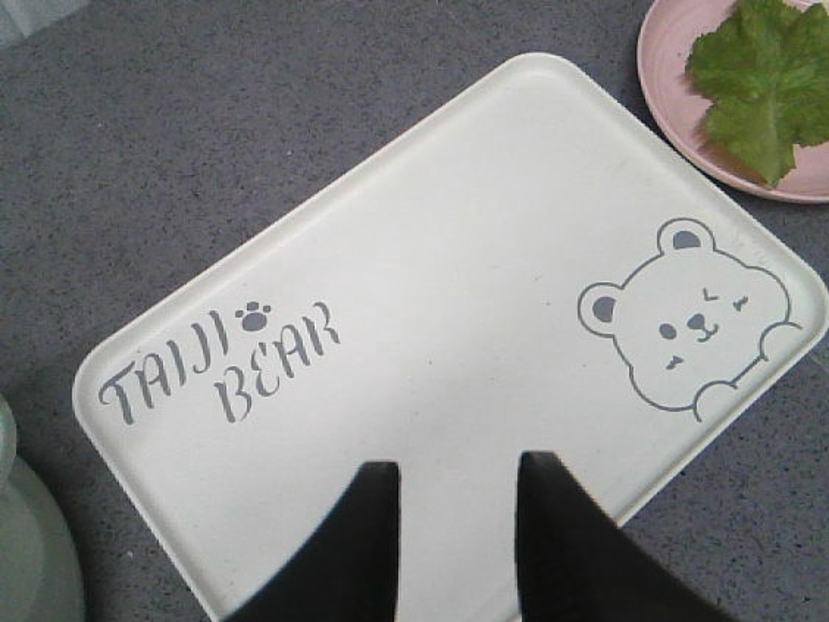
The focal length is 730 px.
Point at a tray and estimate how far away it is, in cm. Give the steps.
Location: (524, 278)
Edge pixels: (196, 592), (666, 146)
Size in the image = √((666 − 196)² + (592 − 146)²) = 648 px
Physical size ≈ 38.1 cm
Distance from the camera = focal length × physical size ÷ size in the image = 730 × 38.1 ÷ 648 = 42.9 cm
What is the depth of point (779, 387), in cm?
42.2
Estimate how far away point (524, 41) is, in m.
0.527
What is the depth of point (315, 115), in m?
0.504
